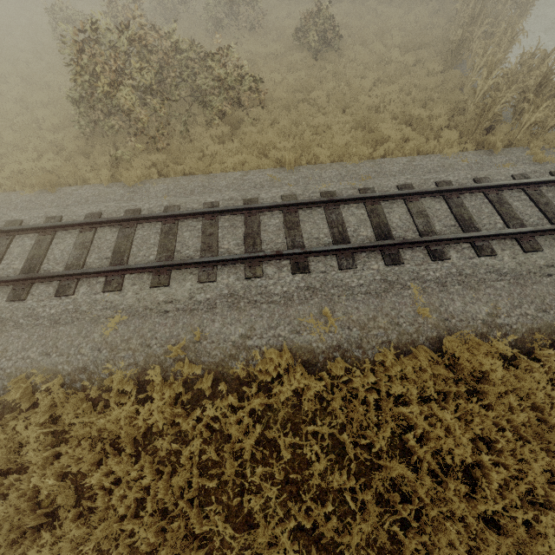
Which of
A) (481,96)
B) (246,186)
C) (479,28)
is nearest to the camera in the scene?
(246,186)

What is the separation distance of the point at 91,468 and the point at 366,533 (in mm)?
4546

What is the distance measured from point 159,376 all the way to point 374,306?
452 centimetres

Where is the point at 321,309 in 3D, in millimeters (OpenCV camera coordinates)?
(915, 662, 5801)

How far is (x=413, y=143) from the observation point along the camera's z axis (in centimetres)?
900

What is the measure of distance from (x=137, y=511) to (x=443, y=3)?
25170 millimetres

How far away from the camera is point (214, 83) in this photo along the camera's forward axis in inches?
356

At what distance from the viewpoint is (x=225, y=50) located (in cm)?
847

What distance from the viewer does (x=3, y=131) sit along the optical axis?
34.1 ft

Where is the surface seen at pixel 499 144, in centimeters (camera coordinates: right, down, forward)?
(648, -387, 808)

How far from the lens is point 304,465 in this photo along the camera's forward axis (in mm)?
4836

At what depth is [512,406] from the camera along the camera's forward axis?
5.02 meters

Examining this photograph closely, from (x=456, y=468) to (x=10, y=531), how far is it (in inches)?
279

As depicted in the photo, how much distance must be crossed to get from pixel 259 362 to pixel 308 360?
101 cm

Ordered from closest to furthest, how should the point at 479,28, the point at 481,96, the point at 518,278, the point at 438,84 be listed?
the point at 518,278 → the point at 481,96 → the point at 438,84 → the point at 479,28

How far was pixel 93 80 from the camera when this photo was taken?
7.50 m

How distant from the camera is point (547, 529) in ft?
12.7

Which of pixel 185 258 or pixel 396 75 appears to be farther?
pixel 396 75

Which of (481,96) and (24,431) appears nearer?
(24,431)

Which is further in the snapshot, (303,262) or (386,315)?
(303,262)

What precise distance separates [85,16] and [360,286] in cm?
1781

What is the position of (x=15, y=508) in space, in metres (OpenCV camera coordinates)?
(-4.09, 3.60, 4.33)

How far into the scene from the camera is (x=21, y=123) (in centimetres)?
1055
